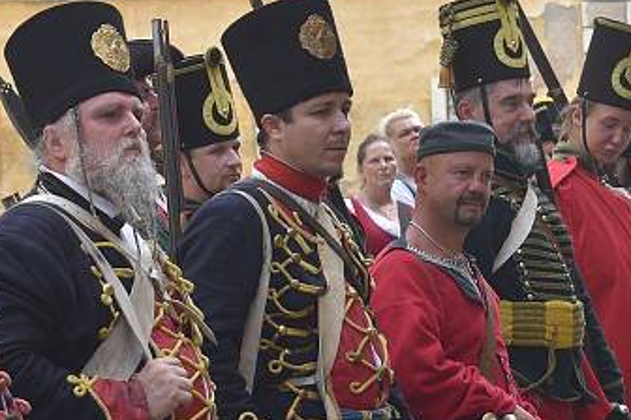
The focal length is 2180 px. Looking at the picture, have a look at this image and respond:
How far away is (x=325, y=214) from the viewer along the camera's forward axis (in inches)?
230

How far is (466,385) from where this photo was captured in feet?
20.6

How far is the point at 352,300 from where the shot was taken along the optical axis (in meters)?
5.74

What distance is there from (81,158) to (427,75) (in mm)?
24072

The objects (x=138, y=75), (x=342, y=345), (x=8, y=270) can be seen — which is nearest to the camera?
(x=8, y=270)

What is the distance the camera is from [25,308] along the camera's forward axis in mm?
4730

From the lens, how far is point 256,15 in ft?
19.8

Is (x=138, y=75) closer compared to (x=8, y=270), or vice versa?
(x=8, y=270)

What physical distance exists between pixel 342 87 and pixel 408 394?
3.09 ft

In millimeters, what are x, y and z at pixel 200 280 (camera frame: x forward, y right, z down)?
(5505, -292, 178)

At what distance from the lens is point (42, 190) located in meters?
5.06

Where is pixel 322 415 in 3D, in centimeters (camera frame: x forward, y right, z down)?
(561, 2, 53)

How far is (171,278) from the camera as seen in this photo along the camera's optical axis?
5.12 m

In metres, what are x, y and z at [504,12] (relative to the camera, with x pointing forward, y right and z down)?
(7.21, 0.62, -0.65)

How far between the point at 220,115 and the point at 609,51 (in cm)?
160

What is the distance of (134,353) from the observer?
16.0 feet

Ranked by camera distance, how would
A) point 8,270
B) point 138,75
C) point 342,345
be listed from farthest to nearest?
1. point 138,75
2. point 342,345
3. point 8,270

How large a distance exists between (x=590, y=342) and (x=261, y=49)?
199cm

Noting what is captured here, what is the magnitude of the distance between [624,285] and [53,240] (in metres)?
3.55

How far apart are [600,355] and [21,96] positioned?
283 cm

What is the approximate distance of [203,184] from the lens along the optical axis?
286 inches

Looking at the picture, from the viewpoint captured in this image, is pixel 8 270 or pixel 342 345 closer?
pixel 8 270

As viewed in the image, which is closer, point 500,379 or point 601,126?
point 500,379
